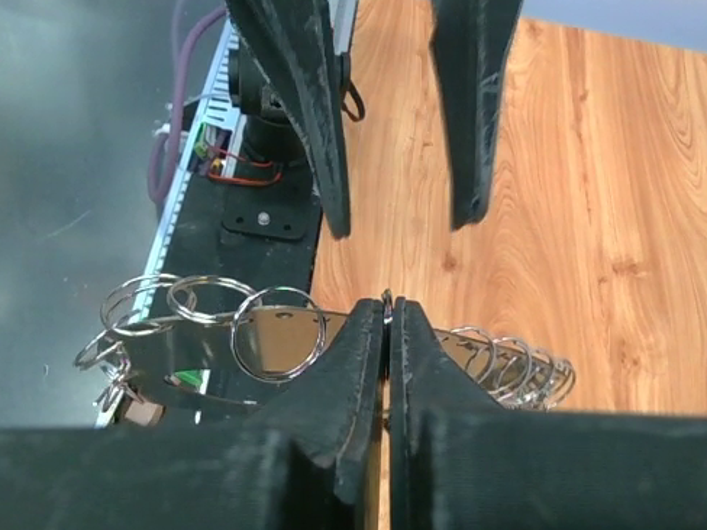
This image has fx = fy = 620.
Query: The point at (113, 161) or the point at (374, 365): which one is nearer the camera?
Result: The point at (374, 365).
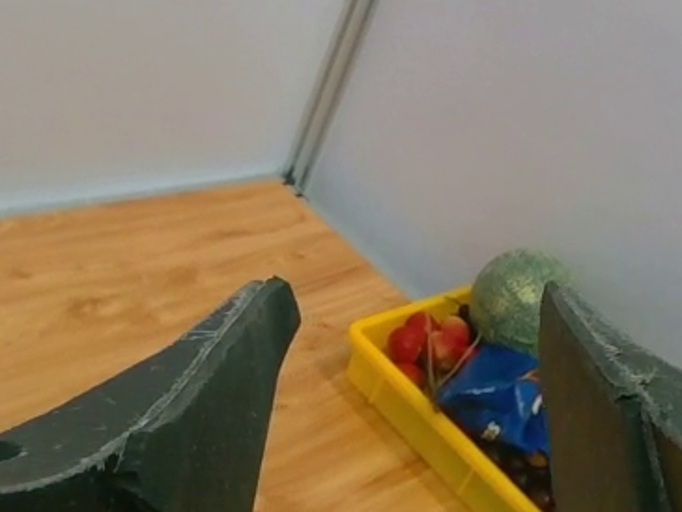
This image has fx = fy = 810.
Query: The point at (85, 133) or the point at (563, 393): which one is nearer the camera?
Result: The point at (563, 393).
